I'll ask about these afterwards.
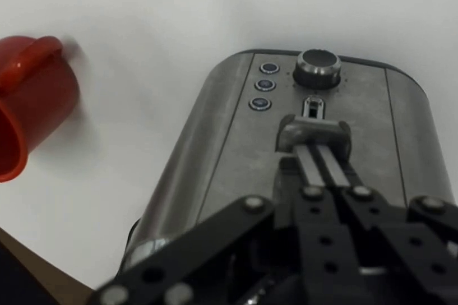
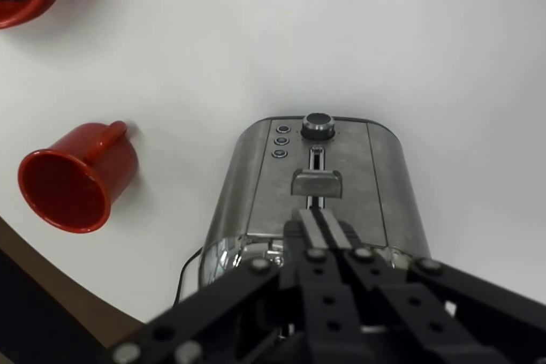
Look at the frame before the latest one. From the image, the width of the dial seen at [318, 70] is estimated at 1.0 inches.
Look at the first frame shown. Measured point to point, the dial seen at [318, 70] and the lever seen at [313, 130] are 2.7 inches apart.
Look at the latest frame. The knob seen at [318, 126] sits 12.4 inches from the camera.
